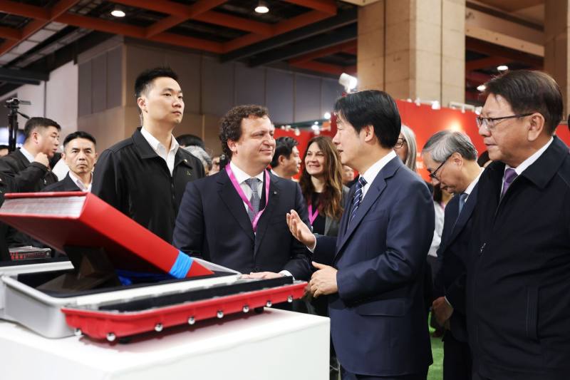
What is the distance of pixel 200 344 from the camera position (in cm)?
79

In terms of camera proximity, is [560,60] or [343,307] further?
[560,60]

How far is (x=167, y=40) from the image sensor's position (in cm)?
1207

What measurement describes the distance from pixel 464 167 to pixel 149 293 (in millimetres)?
1997

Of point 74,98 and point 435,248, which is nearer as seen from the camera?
point 435,248

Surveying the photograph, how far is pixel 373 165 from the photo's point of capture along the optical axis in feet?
6.07

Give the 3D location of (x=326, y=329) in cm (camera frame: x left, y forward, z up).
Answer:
(-7, 97, -25)

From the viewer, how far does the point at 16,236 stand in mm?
4031

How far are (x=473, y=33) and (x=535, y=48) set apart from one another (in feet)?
9.31

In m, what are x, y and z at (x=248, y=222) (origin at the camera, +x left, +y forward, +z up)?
(0.14, 2.14, -0.13)

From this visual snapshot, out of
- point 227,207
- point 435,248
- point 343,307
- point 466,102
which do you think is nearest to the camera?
point 343,307

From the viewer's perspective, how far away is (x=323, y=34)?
1234 cm

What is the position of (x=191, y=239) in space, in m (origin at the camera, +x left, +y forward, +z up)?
(0.36, 2.08, -0.19)

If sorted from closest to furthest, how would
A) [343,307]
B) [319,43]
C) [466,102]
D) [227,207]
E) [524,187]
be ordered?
1. [524,187]
2. [343,307]
3. [227,207]
4. [319,43]
5. [466,102]

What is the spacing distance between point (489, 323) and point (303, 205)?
3.32 ft

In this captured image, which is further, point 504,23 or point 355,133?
point 504,23

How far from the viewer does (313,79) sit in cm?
1571

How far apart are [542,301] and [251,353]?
0.95m

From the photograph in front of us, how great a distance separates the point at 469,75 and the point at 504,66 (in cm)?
139

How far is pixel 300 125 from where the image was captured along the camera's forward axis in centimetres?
1298

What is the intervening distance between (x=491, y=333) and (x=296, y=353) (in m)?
0.84

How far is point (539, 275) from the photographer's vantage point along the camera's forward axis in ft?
4.77

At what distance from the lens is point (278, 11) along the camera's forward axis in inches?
439
